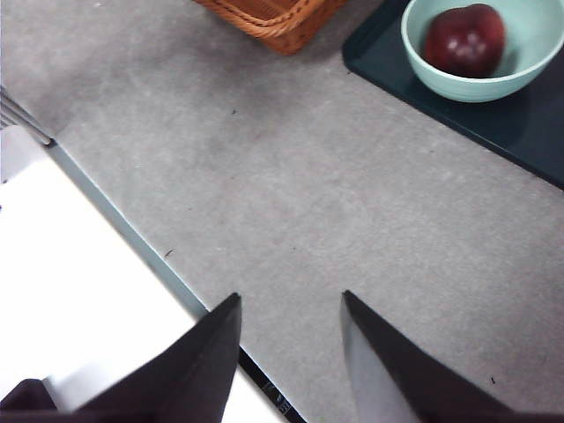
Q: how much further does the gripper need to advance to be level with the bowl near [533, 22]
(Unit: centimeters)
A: approximately 25.3 centimeters
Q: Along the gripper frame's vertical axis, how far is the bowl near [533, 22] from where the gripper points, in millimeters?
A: 98 millimeters up
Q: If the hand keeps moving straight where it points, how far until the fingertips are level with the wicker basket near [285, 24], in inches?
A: approximately 11.2 inches
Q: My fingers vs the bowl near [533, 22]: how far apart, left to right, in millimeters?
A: 199 millimeters right
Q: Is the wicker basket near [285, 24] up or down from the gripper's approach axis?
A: up
